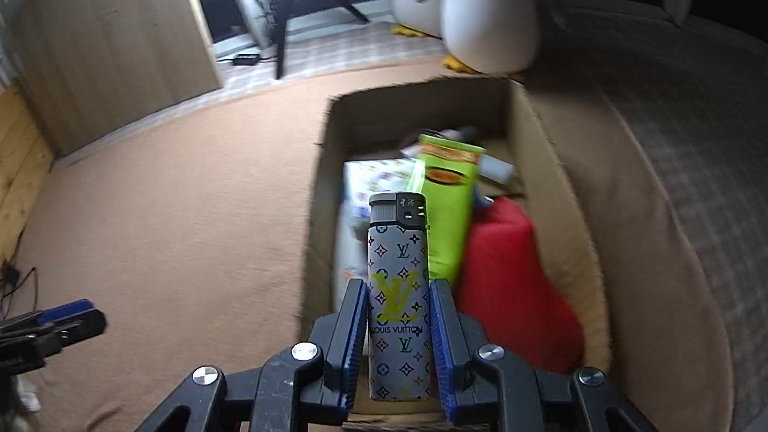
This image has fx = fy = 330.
- Does the patterned lighter at (400, 353) measure under 10mm across? (yes/no)
= No
- Would a person carrying the red cloth at (503, 285) over to the cardboard box at (367, 123) have to move it toward the right or the left side of the photo?
= left
- To be at the cardboard box at (367, 123), must the red cloth at (503, 285) go farther from the camera or closer to it?
= farther
- Does moving the patterned lighter at (400, 353) to where the cardboard box at (367, 123) is mean moving it farther from the camera or closer to the camera?
= farther
